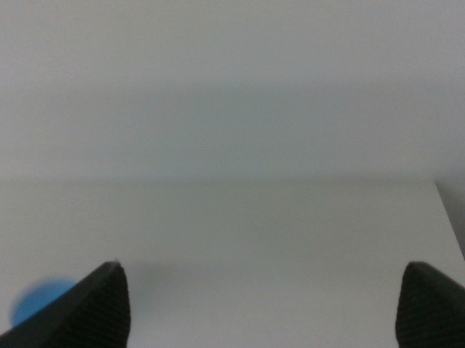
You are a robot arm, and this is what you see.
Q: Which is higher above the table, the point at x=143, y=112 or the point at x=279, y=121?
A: The point at x=143, y=112
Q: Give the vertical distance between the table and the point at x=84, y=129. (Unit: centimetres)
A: Roughly 10.6 centimetres
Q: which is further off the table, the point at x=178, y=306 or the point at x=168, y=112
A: The point at x=168, y=112
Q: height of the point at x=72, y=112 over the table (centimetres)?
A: Roughly 13.5 centimetres
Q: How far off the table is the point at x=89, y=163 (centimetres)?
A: Roughly 4.4 centimetres
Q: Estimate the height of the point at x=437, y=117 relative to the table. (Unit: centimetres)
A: Roughly 11.0 centimetres
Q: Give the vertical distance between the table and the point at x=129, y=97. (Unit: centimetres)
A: Roughly 15.5 centimetres
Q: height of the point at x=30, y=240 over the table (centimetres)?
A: Roughly 0.0 centimetres
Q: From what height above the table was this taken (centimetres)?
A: Roughly 44.2 centimetres
